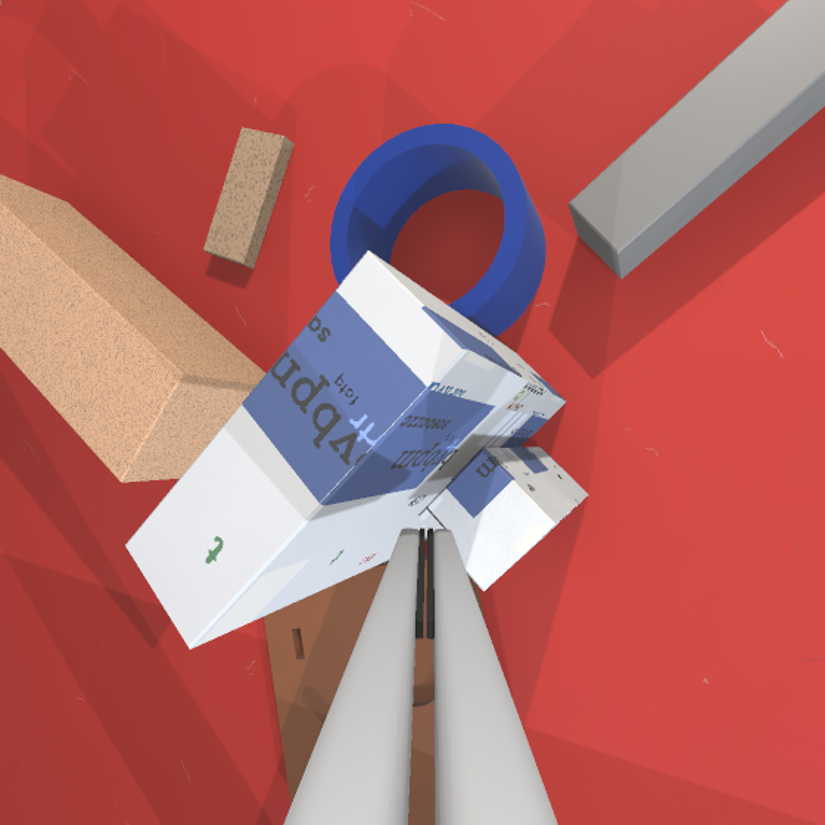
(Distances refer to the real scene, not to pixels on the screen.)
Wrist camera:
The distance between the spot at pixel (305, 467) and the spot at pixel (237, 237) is 25 cm.
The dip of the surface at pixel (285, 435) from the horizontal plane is 0°.
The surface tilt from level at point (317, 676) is 0°.
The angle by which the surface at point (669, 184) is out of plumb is 90°.
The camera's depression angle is 67°.
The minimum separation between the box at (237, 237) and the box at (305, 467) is 16 cm.
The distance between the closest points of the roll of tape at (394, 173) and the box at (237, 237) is 8 cm.
